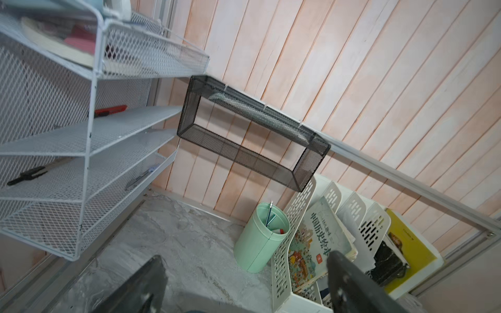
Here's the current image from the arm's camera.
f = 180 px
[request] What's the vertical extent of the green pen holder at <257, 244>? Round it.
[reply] 15 cm
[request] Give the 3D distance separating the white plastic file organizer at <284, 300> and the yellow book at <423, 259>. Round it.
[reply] 35 cm
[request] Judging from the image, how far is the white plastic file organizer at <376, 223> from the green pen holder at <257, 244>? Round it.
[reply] 37 cm
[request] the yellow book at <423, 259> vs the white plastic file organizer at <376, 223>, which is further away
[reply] the white plastic file organizer
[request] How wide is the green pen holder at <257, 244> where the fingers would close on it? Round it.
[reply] 10 cm
